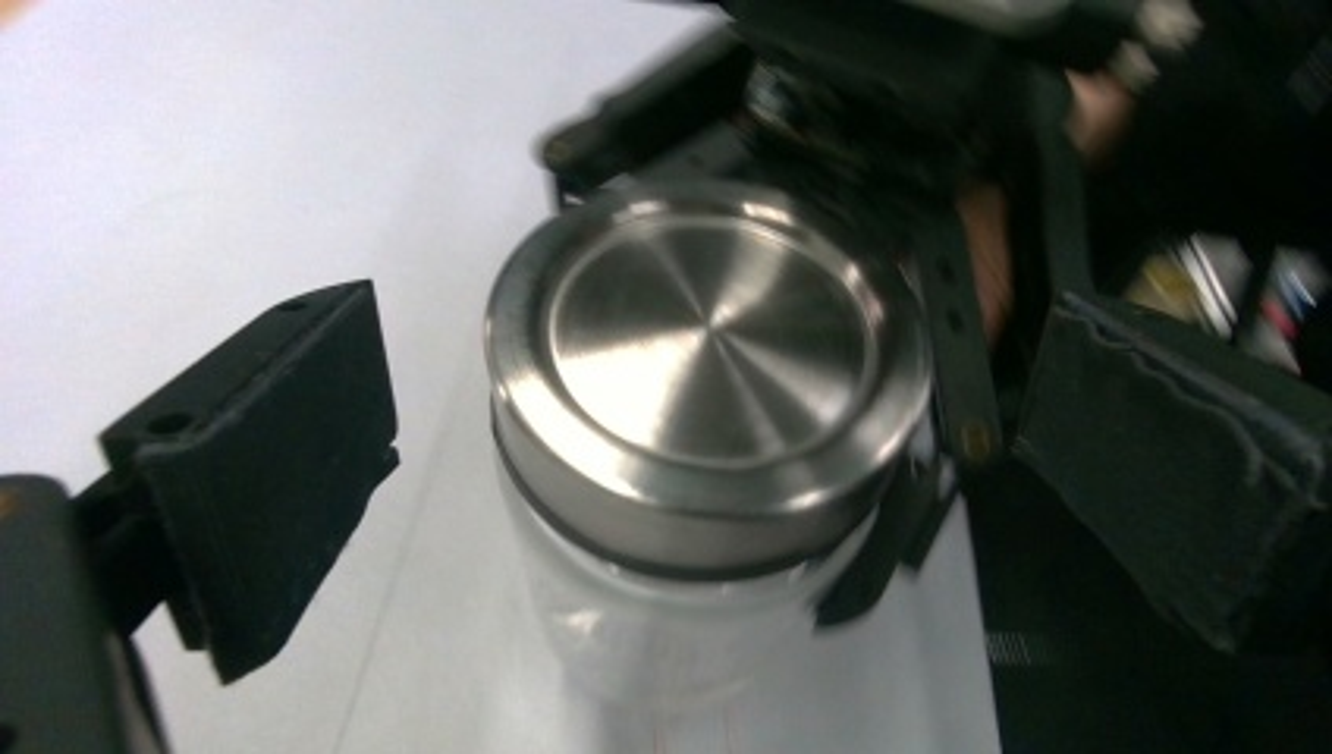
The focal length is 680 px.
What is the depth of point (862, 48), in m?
0.107
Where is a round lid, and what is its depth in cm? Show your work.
Location: (705, 347)
Edges: (494, 394), (929, 364)
Size in pixels = sqrt((929 - 494)^2 + (394 - 364)^2) = 436 px
Real size: about 6.9 cm
Distance from the camera = focal length * real size / size in pixels = 680 * 6.9 / 436 = 10.8 cm
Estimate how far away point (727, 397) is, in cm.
10.2
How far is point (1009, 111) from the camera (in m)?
0.126
